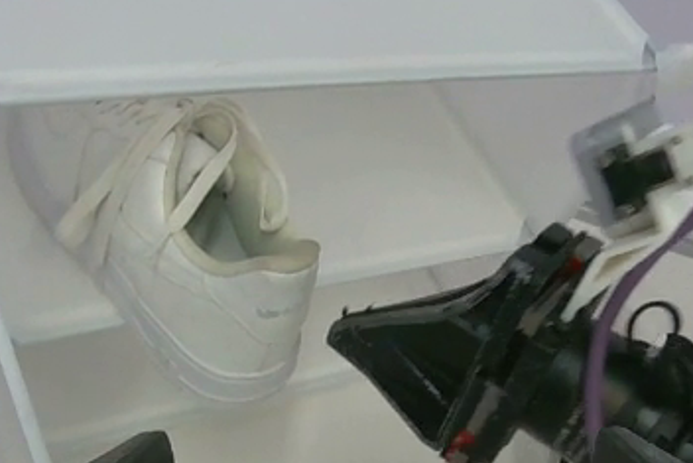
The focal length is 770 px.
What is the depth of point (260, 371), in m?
0.401
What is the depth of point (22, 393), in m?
0.229
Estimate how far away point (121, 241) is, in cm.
37.7
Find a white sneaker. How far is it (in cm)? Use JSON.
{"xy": [164, 192], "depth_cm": 36.4}
